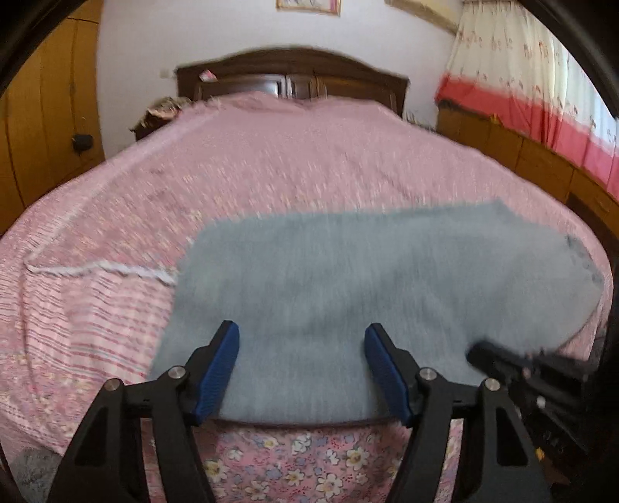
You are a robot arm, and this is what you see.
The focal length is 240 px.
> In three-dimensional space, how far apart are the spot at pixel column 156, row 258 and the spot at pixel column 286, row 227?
Measured point to point, the spot at pixel column 156, row 258 and the spot at pixel column 286, row 227 are 10.4 centimetres apart.
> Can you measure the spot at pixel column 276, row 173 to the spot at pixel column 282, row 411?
Going straight from the spot at pixel column 276, row 173 to the spot at pixel column 282, row 411 covers 27.4 centimetres.
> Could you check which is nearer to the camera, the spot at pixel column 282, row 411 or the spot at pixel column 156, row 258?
Of the spot at pixel column 282, row 411 and the spot at pixel column 156, row 258, the camera is closer to the spot at pixel column 282, row 411.
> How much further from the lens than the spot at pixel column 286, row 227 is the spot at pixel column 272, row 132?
The range offset of the spot at pixel column 272, row 132 beyond the spot at pixel column 286, row 227 is 37.2 centimetres.
